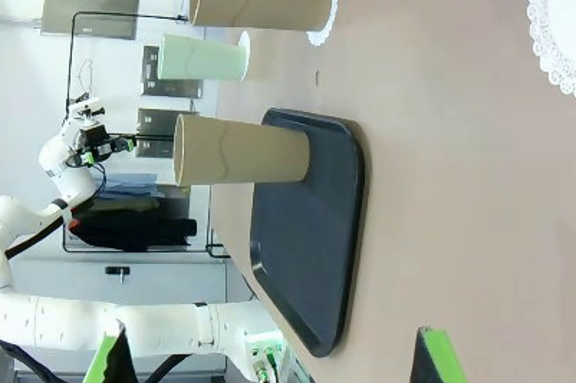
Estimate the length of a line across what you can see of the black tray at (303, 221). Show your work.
Actual span ≈ 26.2 cm
Opposite edges: (293, 329), (317, 115)
Span in pixels = √((317 − 293)² + (329 − 115)²) = 215 px
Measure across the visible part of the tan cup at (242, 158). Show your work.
Actual span ≈ 7.0 cm
Opposite edges: (242, 122), (242, 181)
Span in pixels = 181 − 122 = 59 px
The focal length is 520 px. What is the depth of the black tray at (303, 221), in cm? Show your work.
Distance from the camera = focal length × actual span ÷ span in pixels = 520 × 26.2 ÷ 215 = 63.4 cm
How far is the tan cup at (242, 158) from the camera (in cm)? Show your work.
Distance from the camera = focal length × actual span ÷ span in pixels = 520 × 7.0 ÷ 59 = 61.7 cm
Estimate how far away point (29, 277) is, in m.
4.223
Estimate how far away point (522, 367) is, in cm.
28.6
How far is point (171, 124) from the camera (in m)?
4.322
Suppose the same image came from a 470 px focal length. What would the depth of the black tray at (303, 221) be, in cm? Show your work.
Distance from the camera = focal length × actual span ÷ span in pixels = 470 × 26.2 ÷ 215 = 57.3 cm
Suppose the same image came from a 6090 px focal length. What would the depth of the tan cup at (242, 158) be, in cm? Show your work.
Distance from the camera = focal length × actual span ÷ span in pixels = 6090 × 7.0 ÷ 59 = 722.5 cm
